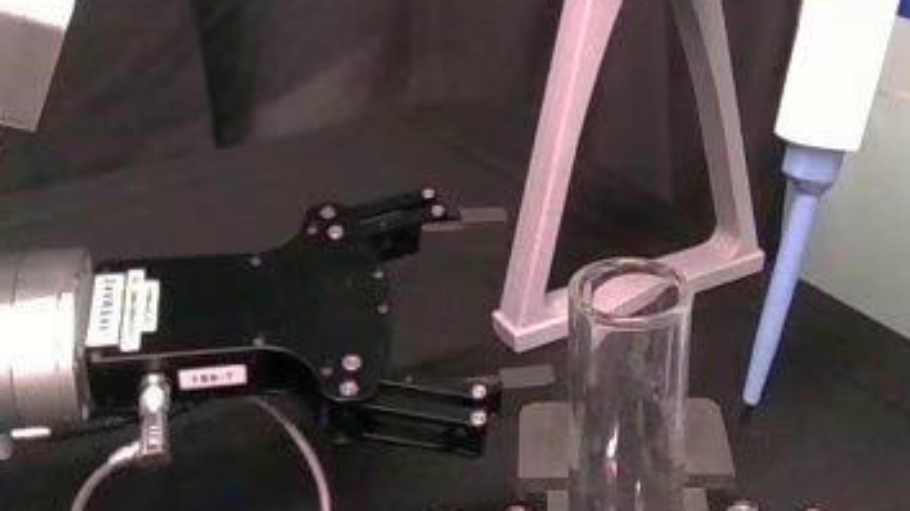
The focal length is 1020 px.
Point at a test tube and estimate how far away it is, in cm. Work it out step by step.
Pixel: (628, 301)
Edge pixels: (571, 449), (682, 448)
Size in pixels = √((682 − 571)² + (449 − 448)²) = 111 px
Actual size ≈ 1.5 cm
Distance = focal length × actual size / size in pixels = 1020 × 1.5 / 111 = 13.8 cm
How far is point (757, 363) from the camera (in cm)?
36.9
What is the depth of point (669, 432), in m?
0.139
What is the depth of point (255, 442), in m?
0.446
